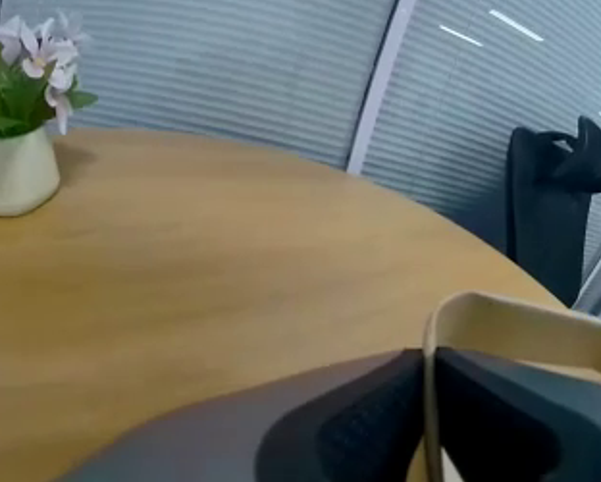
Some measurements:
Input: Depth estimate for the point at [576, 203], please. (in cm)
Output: 55 cm
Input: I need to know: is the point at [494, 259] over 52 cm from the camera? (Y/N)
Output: N
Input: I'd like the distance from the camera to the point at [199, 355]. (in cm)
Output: 21 cm
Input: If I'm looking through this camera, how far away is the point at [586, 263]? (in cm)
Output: 79 cm
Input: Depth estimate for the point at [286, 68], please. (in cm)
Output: 60 cm
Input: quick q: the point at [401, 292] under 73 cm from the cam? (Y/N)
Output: Y
